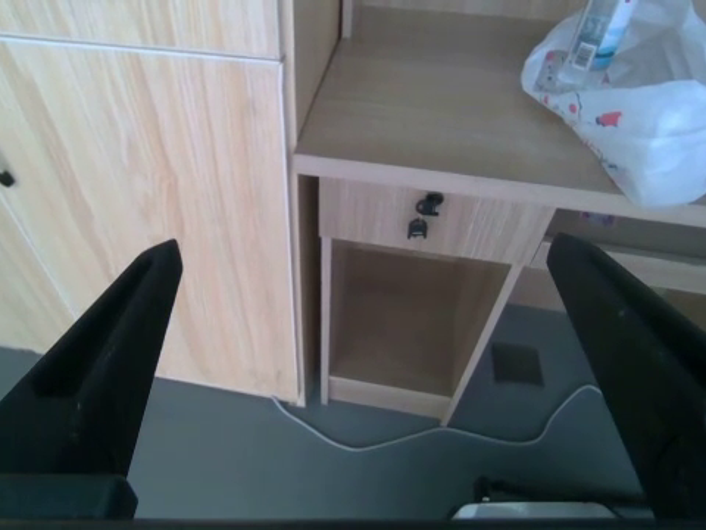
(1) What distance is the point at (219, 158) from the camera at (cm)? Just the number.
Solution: 58.3
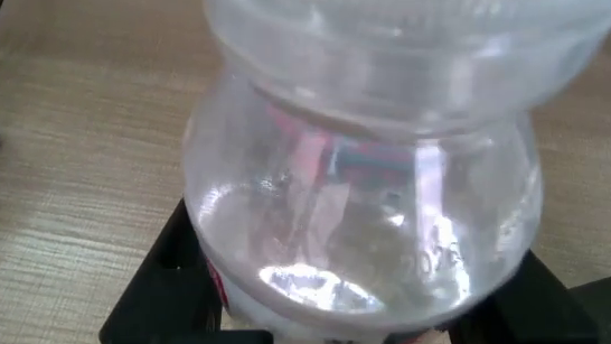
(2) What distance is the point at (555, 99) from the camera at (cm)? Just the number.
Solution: 32.1
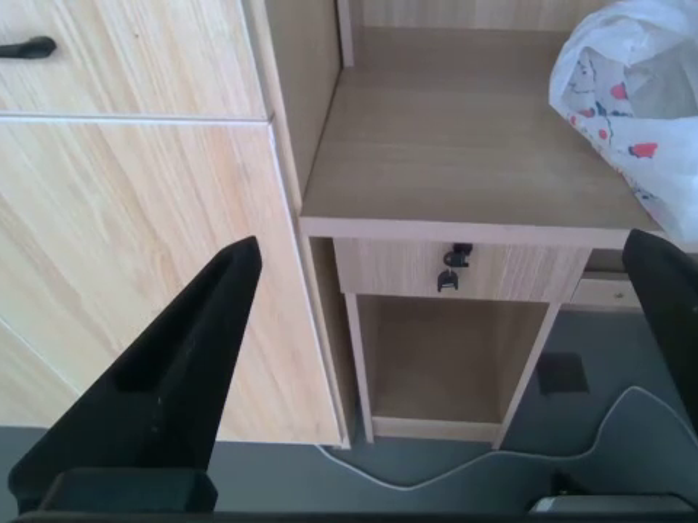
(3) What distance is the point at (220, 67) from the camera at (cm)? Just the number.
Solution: 39.2
